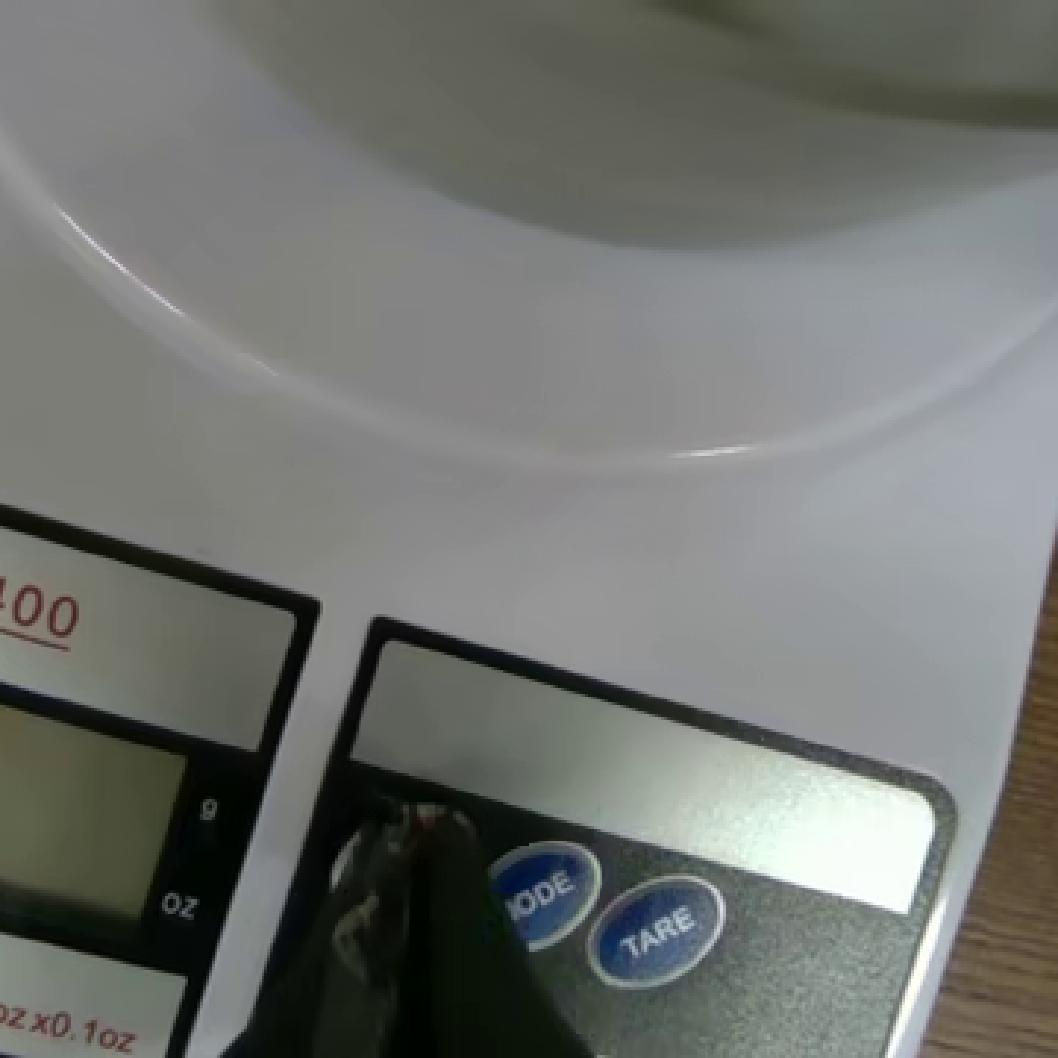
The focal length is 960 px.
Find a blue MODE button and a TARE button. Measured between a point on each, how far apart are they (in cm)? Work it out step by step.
Blue MODE button: at (545, 889), depth: about 10.3 cm
TARE button: at (662, 933), depth: about 10.4 cm
Difference in the image plane: about 1.4 cm
Depth difference = 10.4 - 10.3 = 0.1 cm
Straight-line distance = sqrt(difference in the image plane^2 + depth difference^2) = sqrt(1.4^2 + 0.1^2) = 1.4 cm
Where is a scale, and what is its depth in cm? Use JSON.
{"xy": [759, 559], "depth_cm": 10.5}
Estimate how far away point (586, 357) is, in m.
0.10
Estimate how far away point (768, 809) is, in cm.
10.5
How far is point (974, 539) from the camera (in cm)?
10.9
